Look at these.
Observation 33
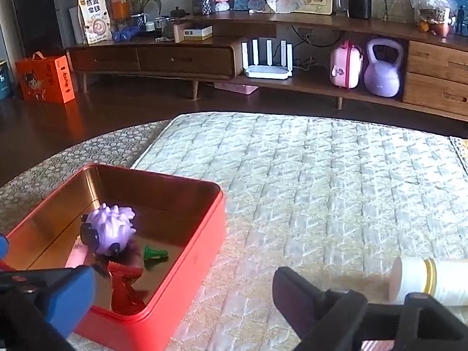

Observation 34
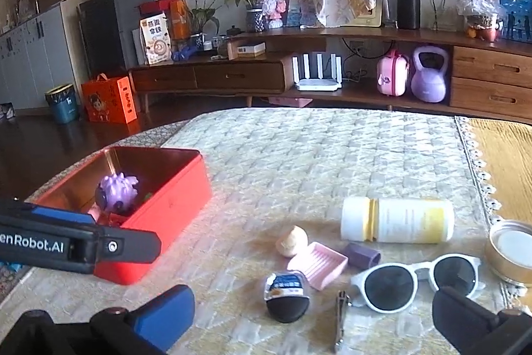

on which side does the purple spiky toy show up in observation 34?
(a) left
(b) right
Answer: (a)
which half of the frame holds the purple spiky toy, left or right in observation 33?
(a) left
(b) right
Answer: (a)
